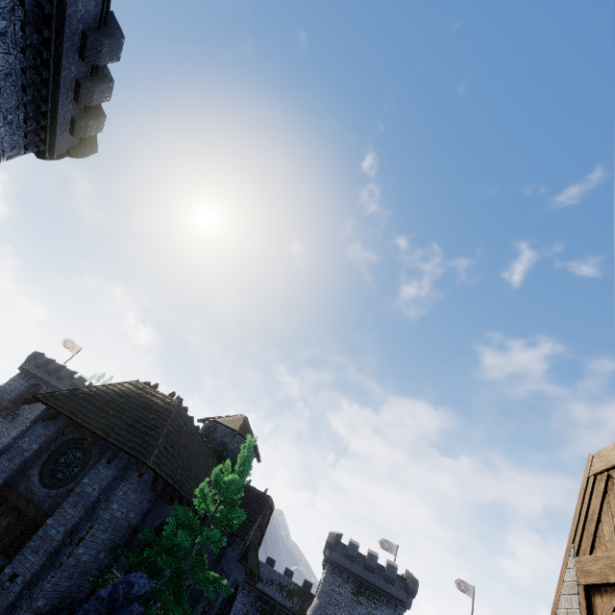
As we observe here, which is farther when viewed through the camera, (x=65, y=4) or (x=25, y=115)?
(x=25, y=115)

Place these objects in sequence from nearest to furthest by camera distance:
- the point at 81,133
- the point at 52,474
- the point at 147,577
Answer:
the point at 147,577
the point at 52,474
the point at 81,133

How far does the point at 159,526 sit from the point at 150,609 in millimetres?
5866

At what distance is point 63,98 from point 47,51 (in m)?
2.74

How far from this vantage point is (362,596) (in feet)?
123

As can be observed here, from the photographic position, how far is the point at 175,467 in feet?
49.4

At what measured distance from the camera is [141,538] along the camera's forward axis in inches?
555

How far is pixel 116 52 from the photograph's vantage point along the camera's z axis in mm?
14562

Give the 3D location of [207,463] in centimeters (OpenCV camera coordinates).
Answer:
(-671, 1043, 2055)

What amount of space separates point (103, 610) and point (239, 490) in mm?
5891

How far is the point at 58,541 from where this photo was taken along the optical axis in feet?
35.4

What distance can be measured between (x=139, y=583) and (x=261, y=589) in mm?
39718

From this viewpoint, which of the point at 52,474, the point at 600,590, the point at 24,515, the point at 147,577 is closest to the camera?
the point at 600,590

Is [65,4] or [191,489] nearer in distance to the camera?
[65,4]

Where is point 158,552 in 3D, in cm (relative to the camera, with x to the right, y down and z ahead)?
(-585, 957, 1203)

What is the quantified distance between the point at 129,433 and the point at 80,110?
17207mm

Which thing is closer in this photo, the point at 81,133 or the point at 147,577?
the point at 147,577

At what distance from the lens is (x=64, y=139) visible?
17750mm

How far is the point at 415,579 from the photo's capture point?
1491 inches

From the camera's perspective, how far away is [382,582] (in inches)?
1491

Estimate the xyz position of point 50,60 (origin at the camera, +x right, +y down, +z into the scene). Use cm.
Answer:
(-1097, -1056, 1312)

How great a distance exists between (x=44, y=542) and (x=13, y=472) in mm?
3528

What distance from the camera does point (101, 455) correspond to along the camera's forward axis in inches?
515
